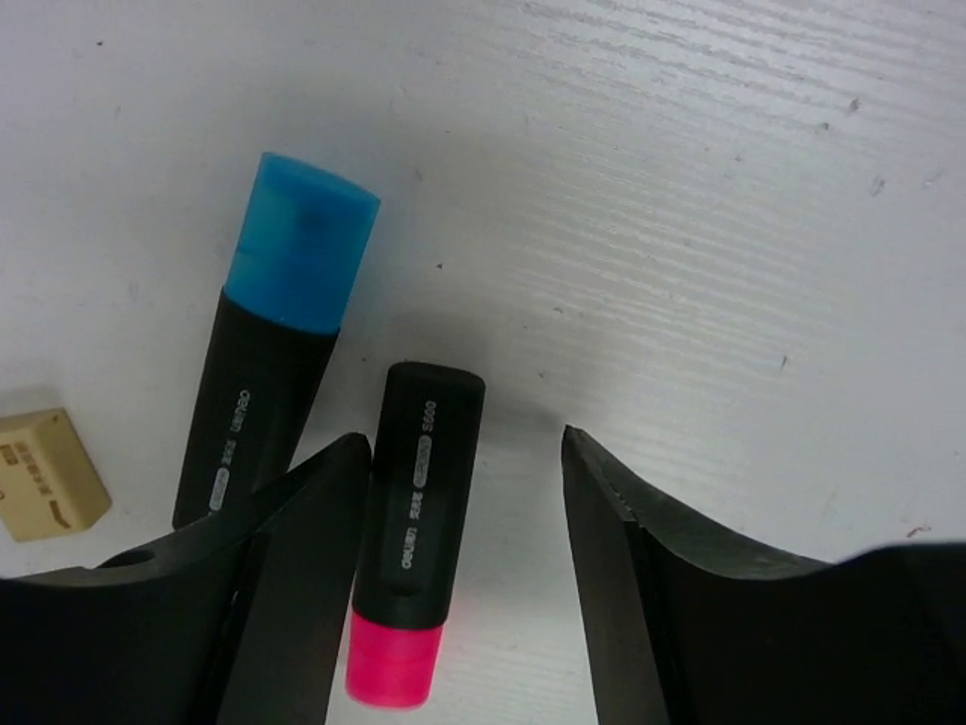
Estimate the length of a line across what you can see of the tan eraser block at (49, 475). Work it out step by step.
True span ≈ 3.4 cm
Opposite edges: (40, 411), (59, 535)
Apparent span = √((59 - 40)² + (535 - 411)²) = 125 px
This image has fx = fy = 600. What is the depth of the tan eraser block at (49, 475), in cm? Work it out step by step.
Depth = focal length · true span / apparent span = 600 · 3.4 / 125 = 16.3 cm
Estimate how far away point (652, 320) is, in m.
0.145
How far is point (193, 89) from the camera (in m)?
0.126
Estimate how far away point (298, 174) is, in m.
0.121
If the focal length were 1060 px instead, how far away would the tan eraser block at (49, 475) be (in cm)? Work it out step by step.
Depth = focal length · true span / apparent span = 1060 · 3.4 / 125 = 28.8 cm
